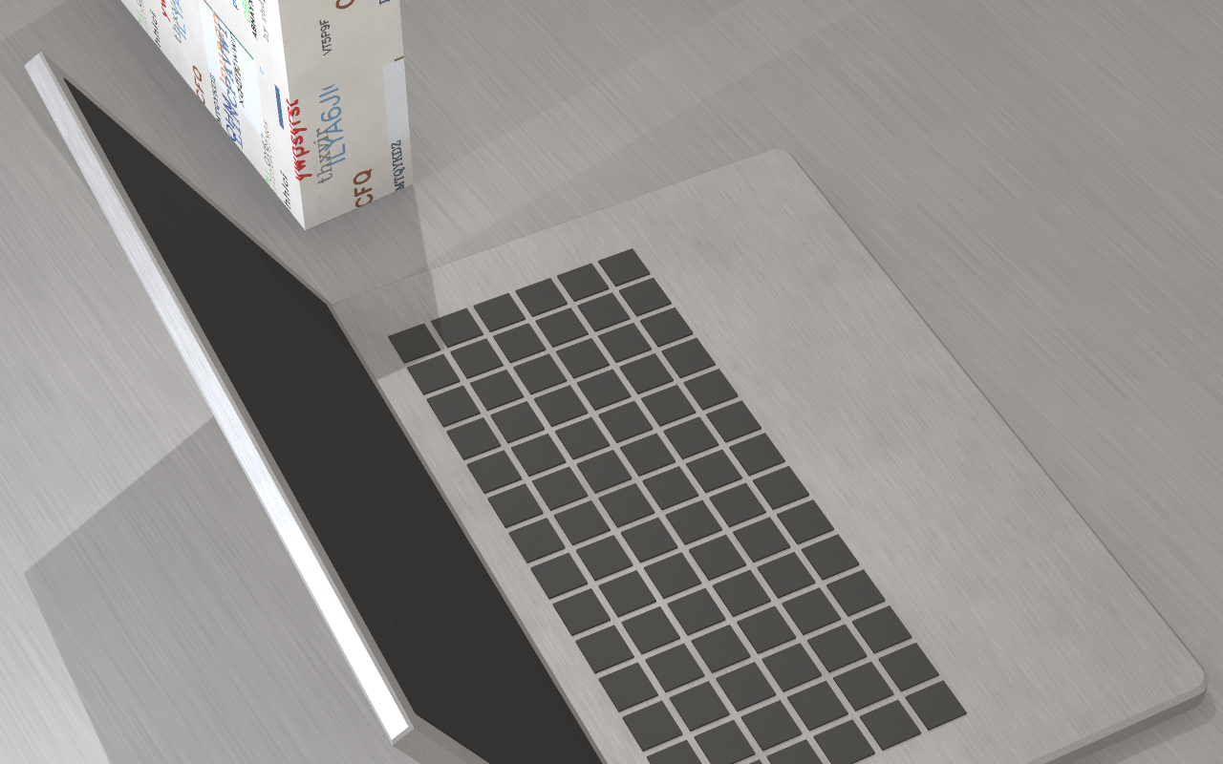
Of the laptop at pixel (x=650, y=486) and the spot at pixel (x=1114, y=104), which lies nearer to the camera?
laptop at pixel (x=650, y=486)
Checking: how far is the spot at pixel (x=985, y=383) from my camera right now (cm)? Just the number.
109.3
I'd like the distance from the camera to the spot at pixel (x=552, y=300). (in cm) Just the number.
110.6
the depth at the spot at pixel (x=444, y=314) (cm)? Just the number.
110.2
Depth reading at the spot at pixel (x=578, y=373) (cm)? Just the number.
107.9
